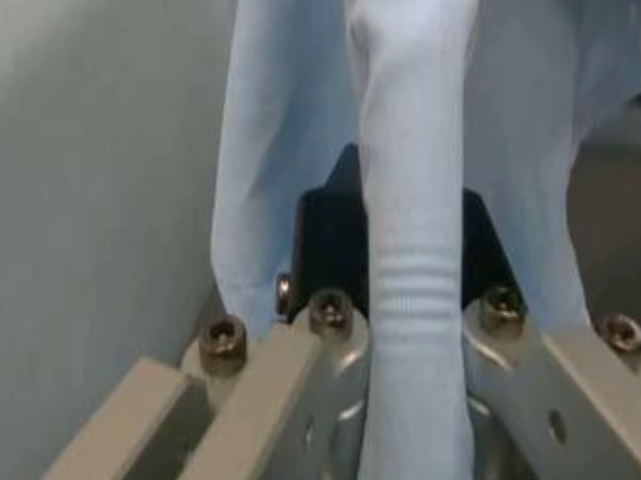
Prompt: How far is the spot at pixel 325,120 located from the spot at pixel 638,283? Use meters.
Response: approximately 0.557 m

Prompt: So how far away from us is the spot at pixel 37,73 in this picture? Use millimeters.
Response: approximately 528 mm

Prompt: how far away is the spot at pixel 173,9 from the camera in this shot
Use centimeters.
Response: approximately 67.9 cm

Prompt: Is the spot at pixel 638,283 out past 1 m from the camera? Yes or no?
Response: no

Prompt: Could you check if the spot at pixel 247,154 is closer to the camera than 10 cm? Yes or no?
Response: no

